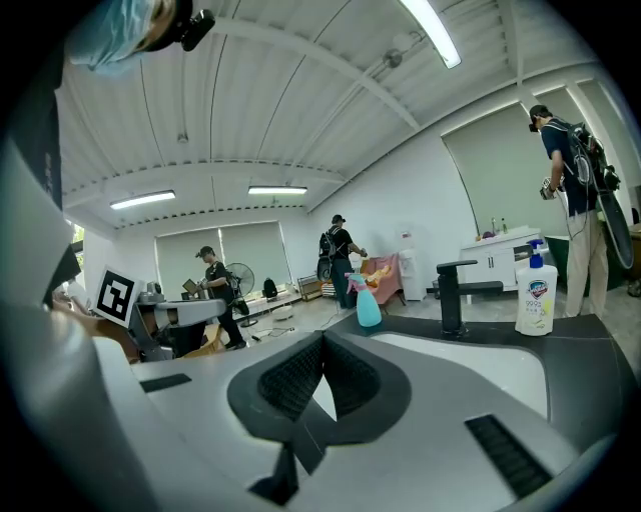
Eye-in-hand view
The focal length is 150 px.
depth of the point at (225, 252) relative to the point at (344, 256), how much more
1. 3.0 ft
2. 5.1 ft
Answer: 1. 3.0 ft
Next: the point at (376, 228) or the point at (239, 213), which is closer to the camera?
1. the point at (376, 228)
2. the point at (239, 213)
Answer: 1. the point at (376, 228)
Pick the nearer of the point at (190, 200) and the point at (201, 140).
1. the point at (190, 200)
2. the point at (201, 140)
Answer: 2. the point at (201, 140)
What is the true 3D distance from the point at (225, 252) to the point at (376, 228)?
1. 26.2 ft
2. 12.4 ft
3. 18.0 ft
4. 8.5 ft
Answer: 2. 12.4 ft
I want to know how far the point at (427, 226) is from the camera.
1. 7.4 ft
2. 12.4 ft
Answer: 1. 7.4 ft
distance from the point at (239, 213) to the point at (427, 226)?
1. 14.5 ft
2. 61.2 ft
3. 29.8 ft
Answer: 1. 14.5 ft
